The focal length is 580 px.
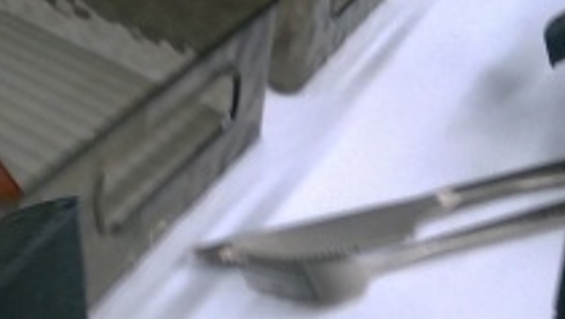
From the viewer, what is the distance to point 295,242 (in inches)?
9.39

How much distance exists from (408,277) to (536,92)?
0.173 m

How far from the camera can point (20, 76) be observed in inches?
12.20

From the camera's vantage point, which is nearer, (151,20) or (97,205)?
(97,205)

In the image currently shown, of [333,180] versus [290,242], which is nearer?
[290,242]

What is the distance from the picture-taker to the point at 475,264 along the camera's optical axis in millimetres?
247

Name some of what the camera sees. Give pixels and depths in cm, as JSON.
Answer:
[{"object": "cutlery", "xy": [328, 280], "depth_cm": 22.9}]

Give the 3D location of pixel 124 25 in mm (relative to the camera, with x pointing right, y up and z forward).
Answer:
(-82, 69, 301)

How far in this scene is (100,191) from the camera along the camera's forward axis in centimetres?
18.3

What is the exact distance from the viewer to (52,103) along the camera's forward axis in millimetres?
297

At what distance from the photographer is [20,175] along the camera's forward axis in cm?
25.8

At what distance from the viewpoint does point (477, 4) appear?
1.393 feet

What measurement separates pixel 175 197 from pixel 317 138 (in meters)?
0.093

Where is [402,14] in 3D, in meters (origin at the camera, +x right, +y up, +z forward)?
(0.082, 0.098, 0.402)

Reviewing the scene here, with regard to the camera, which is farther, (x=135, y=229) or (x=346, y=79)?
(x=346, y=79)

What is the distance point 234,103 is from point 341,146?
7.2 cm

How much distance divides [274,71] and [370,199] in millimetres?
91

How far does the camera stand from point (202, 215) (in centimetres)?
25.0
